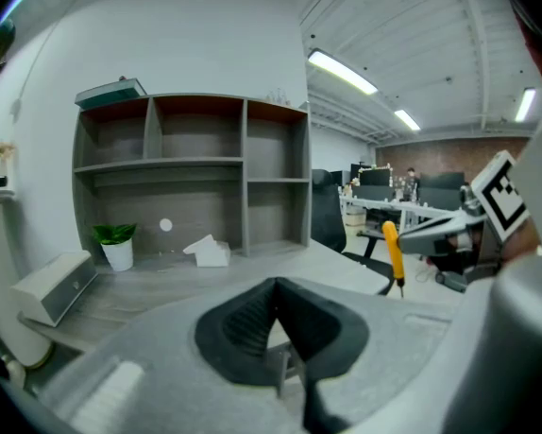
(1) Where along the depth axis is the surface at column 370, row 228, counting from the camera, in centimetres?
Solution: 295.8 cm
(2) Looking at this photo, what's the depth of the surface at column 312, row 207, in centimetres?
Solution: 102.9 cm
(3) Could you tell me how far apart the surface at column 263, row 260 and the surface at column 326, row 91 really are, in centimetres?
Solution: 306.0 cm
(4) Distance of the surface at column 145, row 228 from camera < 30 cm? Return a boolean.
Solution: False
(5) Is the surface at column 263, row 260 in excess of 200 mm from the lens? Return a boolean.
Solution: True
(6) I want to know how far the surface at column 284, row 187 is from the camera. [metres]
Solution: 0.621 m
